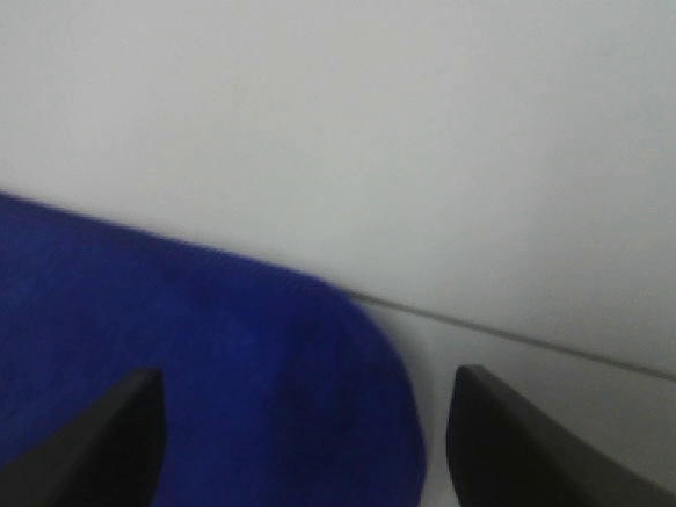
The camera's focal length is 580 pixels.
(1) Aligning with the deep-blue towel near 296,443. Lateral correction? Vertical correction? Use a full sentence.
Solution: Aligning the claw with the deep-blue towel near 296,443 in the end effector's frame takes 0.1 in to the left and 2.0 in down.
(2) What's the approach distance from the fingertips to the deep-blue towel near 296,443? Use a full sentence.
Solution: The fingertips would come level with the deep-blue towel near 296,443 after a forward move of 2.1 in.
